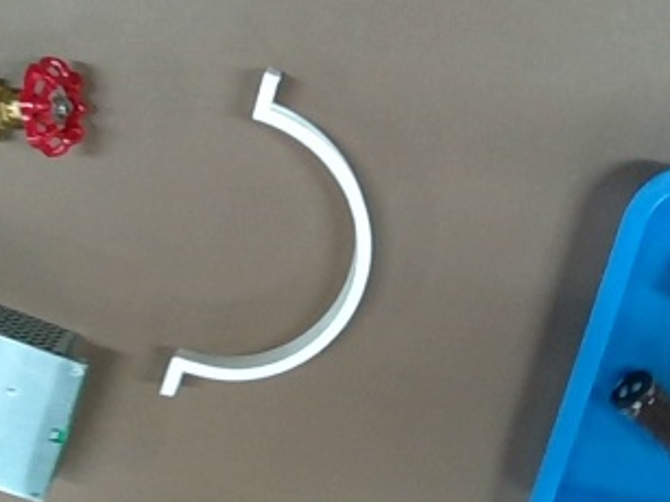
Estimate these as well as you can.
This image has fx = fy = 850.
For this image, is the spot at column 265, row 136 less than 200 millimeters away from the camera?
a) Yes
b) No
b
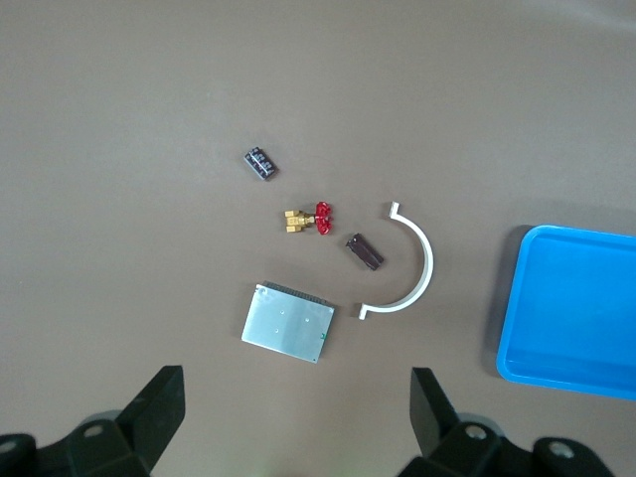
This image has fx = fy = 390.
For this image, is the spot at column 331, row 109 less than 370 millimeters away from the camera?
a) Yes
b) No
b
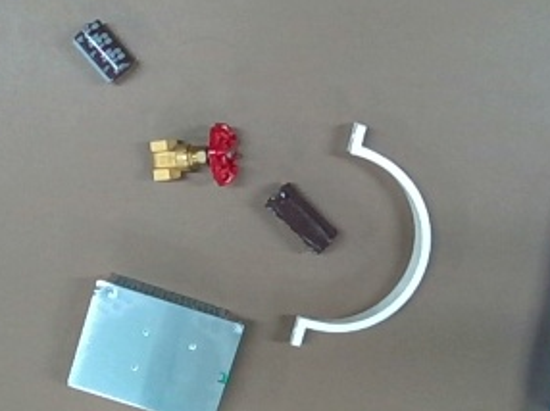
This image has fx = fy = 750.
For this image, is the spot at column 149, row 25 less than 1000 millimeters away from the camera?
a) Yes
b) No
a
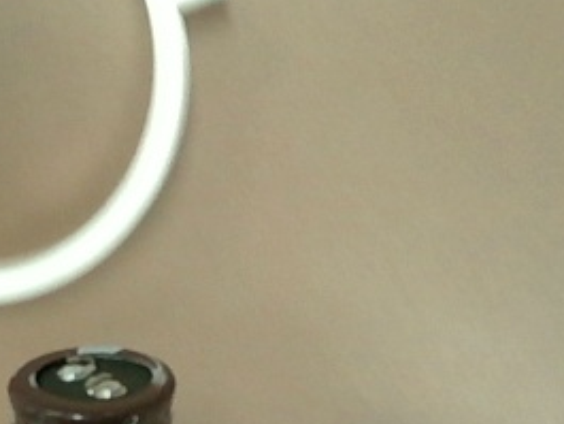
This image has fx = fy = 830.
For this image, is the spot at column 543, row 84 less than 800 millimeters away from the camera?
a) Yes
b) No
a
